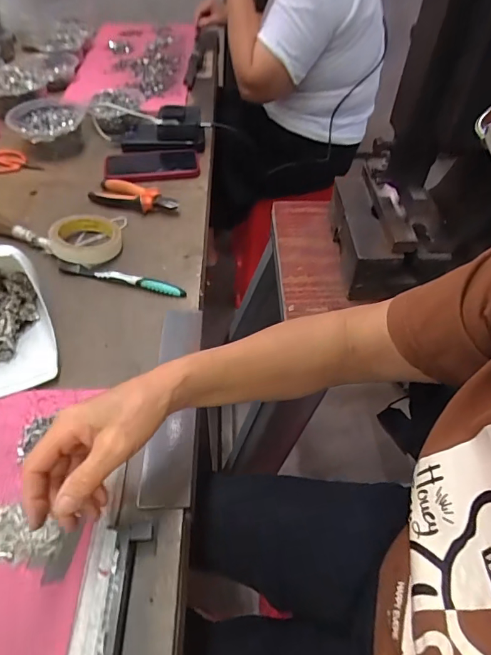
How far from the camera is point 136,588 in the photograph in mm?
376

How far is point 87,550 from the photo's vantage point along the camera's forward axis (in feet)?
1.252

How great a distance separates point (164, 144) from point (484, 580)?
0.800 m

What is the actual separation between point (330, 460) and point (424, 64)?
94.3cm

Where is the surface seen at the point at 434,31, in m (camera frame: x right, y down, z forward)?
(0.205, -0.321, 0.478)

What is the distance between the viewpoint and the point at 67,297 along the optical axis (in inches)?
23.17

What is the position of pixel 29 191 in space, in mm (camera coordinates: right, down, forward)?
(-363, -228, 741)

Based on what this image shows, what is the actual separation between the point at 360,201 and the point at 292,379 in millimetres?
376

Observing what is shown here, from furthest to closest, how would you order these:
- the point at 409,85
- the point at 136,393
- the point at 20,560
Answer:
the point at 409,85 > the point at 20,560 > the point at 136,393

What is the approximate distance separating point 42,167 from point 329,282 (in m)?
0.555

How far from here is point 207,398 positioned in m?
0.395

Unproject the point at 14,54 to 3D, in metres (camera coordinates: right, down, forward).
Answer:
(-0.604, -0.715, 1.154)

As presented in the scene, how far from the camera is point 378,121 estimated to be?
3.754 feet

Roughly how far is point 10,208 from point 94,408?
511 mm

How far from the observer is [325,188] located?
122.2 centimetres

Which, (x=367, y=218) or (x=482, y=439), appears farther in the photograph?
(x=367, y=218)

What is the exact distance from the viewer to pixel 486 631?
265 mm

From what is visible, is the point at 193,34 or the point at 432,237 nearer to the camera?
the point at 432,237

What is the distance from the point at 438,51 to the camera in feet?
1.531

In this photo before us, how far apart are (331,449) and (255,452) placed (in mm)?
438

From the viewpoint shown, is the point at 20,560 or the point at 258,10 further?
the point at 258,10

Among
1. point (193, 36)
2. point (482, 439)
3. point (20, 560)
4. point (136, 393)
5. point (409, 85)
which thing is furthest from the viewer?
point (193, 36)

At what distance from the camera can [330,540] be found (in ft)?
1.768
